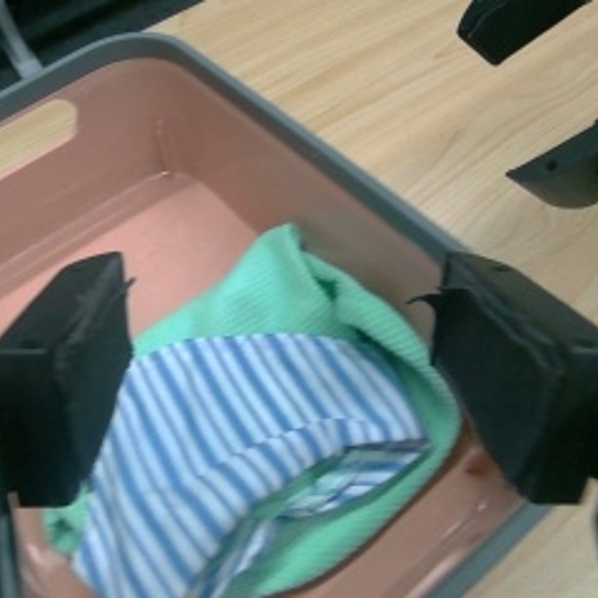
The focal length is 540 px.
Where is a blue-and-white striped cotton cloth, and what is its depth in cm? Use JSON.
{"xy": [242, 407], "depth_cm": 21.9}
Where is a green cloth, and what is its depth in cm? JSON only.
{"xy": [282, 292], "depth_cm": 24.4}
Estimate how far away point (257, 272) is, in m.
0.25
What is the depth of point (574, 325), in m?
0.08
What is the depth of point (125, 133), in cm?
30.3
